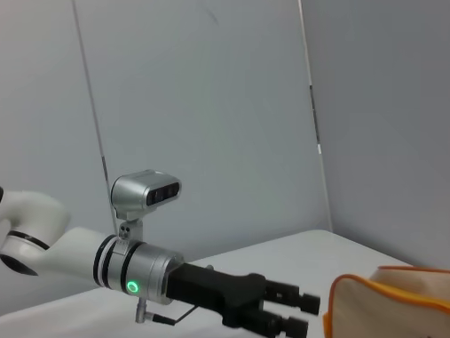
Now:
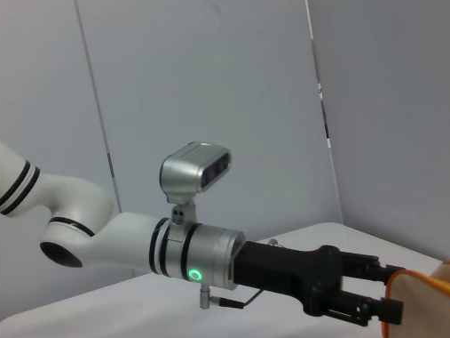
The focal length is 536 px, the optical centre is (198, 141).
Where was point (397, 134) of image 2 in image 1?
[386, 144]
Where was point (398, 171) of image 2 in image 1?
[386, 179]
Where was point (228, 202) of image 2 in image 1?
[219, 206]
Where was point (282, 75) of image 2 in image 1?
[275, 81]
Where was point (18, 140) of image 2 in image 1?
[11, 142]
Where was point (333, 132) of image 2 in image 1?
[324, 137]
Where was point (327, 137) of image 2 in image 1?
[318, 142]
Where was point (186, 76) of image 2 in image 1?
[180, 81]
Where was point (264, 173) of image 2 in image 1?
[255, 178]
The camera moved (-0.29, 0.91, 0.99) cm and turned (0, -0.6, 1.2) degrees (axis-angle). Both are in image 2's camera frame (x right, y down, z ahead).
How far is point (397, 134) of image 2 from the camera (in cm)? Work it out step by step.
Same point in image 1: (386, 144)
Lens distortion: small
Without the rotation = (386, 144) rotated by (0, 0.6, -1.2) degrees = (392, 140)
Shift in y = 140 - 134 = 6 px, too small to triangulate
Depth by eye: about 85.2 cm
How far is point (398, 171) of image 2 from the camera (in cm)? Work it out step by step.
Same point in image 1: (386, 179)
Lens distortion: small
Without the rotation = (386, 179) rotated by (0, 0.6, -1.2) degrees = (393, 175)
Shift in x = 393 - 398 = -5 px, too small to triangulate
Depth by eye: about 86.9 cm
